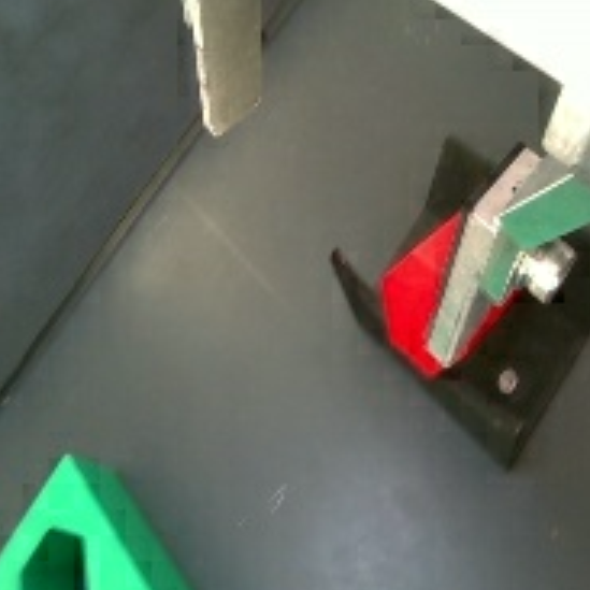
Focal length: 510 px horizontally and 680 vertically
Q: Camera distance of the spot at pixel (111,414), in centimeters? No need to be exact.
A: 39
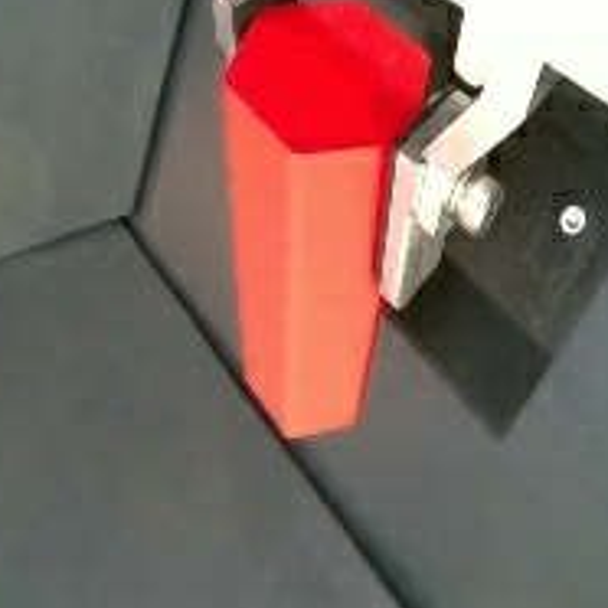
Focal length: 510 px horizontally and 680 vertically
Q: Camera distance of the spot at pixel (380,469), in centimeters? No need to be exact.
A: 31
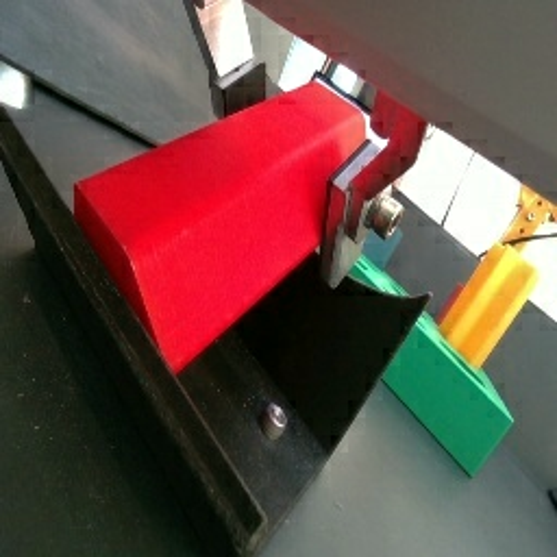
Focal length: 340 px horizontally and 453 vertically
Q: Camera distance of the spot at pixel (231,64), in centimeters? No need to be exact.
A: 13
